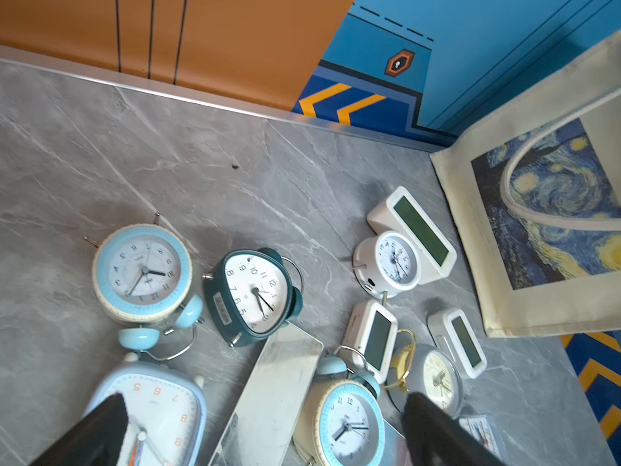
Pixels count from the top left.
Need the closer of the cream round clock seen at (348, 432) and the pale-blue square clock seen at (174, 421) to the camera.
The pale-blue square clock, I think.
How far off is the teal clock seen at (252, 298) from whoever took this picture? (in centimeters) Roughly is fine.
29 centimeters, roughly.
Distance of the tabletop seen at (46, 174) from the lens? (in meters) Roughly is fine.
Approximately 0.29 meters.
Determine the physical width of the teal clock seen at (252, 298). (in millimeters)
My estimate is 91 millimeters.
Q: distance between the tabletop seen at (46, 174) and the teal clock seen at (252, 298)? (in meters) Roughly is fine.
About 0.24 meters.
